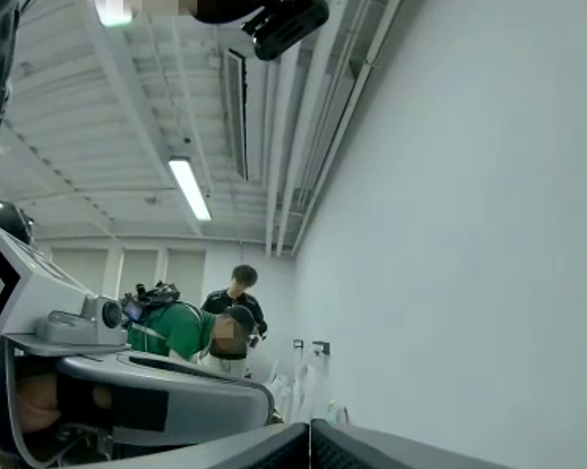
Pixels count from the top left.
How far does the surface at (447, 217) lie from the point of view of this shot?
65.3 cm
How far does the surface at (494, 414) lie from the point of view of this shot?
31.0 cm
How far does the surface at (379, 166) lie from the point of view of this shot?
122.8 cm
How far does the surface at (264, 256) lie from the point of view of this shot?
415.8 cm
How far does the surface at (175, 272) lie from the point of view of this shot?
419.2 cm
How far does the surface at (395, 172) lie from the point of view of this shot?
104.2 cm
